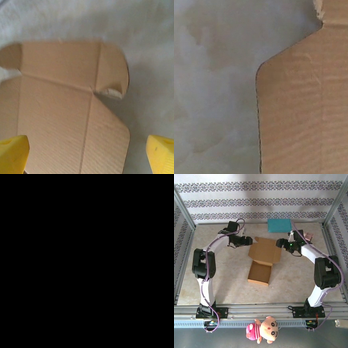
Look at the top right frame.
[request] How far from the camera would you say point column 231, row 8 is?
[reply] Roughly 196 millimeters from the viewpoint.
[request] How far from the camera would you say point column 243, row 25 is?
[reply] Roughly 200 millimeters from the viewpoint.
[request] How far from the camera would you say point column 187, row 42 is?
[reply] Roughly 182 millimeters from the viewpoint.
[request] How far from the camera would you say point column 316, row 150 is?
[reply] Roughly 158 millimeters from the viewpoint.
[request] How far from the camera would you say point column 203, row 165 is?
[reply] Roughly 190 millimeters from the viewpoint.
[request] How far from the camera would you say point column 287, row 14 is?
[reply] Roughly 216 millimeters from the viewpoint.
